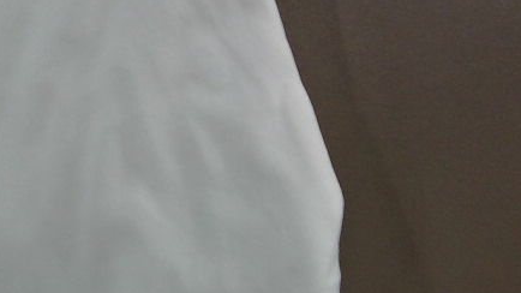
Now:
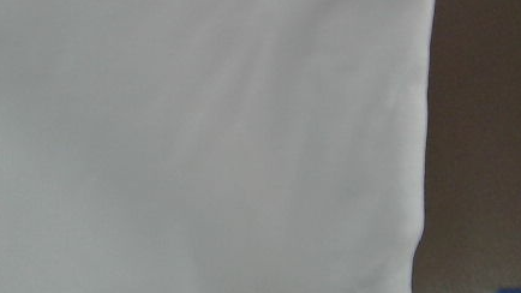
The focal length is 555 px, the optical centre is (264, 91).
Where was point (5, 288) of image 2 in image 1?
out of view
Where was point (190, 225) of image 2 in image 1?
out of view
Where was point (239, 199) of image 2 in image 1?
out of view
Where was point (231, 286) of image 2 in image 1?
out of view
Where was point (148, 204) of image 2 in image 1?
out of view
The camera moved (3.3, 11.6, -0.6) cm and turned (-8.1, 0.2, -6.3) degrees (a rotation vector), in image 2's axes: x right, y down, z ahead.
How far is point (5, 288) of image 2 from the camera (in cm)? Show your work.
In image 1: out of view, so can't triangulate
Estimated depth ~ 20.1 cm
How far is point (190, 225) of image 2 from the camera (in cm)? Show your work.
In image 1: out of view, so can't triangulate
Estimated depth ~ 19.2 cm
